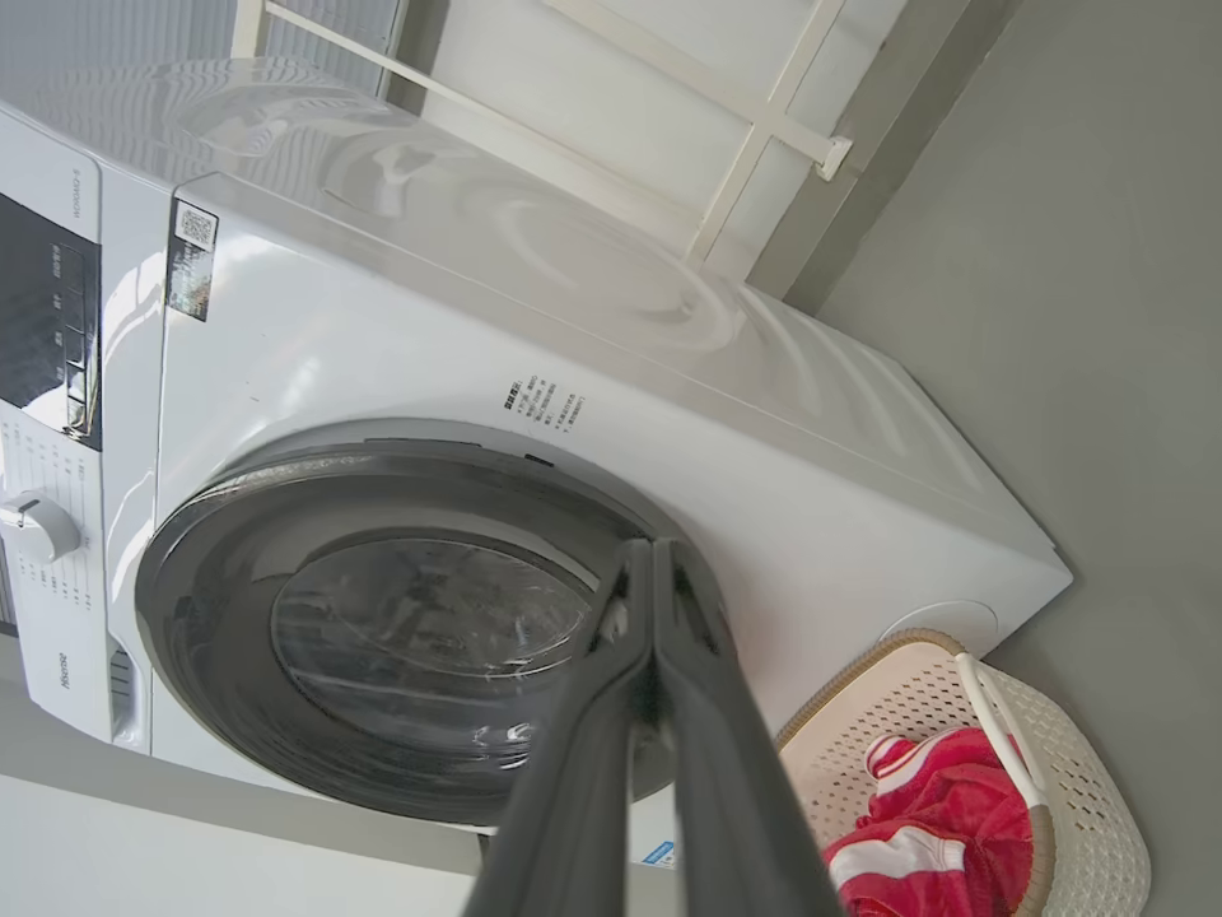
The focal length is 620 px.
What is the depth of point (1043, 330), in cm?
67.1
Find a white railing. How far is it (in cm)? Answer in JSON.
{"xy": [760, 110], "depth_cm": 113.6}
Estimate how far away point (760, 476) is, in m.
0.450
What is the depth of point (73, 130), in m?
0.339
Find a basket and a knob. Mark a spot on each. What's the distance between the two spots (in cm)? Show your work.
Basket: at (918, 689), depth ≈ 55.2 cm
Knob: at (36, 526), depth ≈ 46.0 cm
Offset across the image ≈ 72.1 cm
Depth offset = 55.2 - 46.0 = 9.2 cm
Straight-line distance = sqrt(offset across the image^2 + depth offset^2) = sqrt(72.1^2 + 9.2^2) = 72.7 cm
